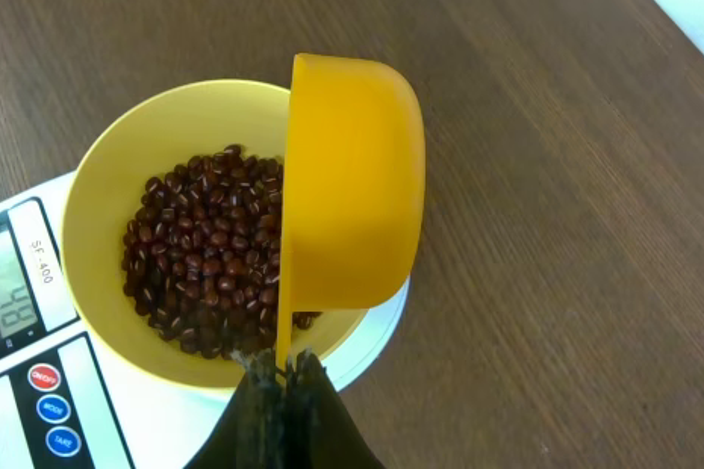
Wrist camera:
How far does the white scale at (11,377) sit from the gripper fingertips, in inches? The fingertips are 7 in from the white scale at (11,377).
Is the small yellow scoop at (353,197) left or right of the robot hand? I'd say right.
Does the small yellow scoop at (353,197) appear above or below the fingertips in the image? The small yellow scoop at (353,197) appears above the fingertips in the image.
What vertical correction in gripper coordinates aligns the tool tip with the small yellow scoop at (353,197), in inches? The TCP, moving up or down in the gripper frame to center on the small yellow scoop at (353,197), needs to go 1 in up.
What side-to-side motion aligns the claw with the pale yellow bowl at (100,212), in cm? About 8 cm to the left.
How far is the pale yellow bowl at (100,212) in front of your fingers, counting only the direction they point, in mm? 100 mm forward.
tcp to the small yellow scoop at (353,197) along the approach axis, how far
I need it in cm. Around 2 cm to go.
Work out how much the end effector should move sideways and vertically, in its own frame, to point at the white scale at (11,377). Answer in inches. Aligning the claw with the white scale at (11,377) in the gripper's own frame takes 5 in to the left and 4 in down.
